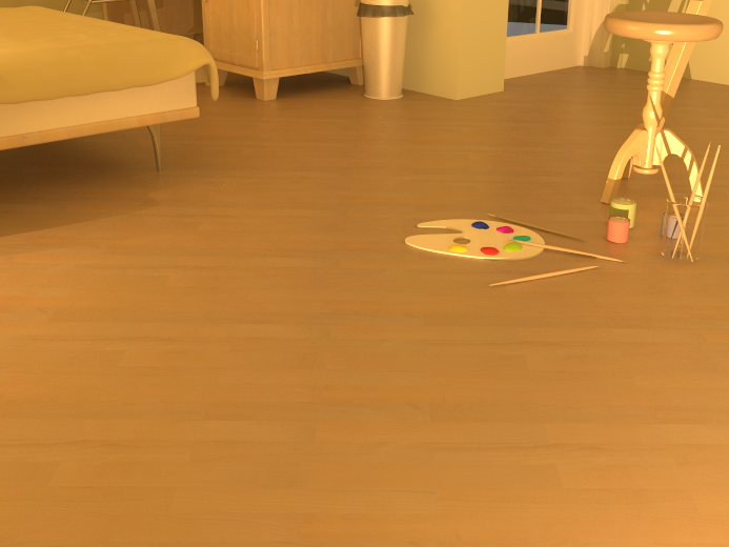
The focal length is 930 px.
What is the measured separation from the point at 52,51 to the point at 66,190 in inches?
16.9

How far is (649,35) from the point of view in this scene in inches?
102

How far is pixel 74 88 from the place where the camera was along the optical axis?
2689 millimetres

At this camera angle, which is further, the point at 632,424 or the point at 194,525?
the point at 632,424

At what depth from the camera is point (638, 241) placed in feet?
8.22

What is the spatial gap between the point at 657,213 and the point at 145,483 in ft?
5.94

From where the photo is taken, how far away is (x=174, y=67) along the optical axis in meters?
2.88

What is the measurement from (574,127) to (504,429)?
2361mm

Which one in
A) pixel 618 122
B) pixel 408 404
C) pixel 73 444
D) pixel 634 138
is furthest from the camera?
pixel 618 122

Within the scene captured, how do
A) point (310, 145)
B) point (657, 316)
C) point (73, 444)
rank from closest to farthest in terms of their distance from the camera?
point (73, 444)
point (657, 316)
point (310, 145)

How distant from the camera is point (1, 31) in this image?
3026 millimetres

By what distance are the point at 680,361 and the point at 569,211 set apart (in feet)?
3.11

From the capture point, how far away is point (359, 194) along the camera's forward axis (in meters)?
2.88

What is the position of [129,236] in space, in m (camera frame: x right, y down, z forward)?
(-0.62, -0.10, 2.52)

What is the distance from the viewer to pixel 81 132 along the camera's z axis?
9.17ft

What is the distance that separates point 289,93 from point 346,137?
86cm

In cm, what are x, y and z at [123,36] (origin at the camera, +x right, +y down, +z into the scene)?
(-75, -75, 296)

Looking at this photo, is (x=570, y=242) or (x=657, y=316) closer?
(x=657, y=316)

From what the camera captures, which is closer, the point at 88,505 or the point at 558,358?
the point at 88,505

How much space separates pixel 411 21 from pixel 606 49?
4.44ft

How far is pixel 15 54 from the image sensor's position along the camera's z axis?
2.61 metres

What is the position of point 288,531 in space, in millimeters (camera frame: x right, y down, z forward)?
(-109, 374, 1376)

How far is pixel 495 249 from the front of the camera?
7.90ft
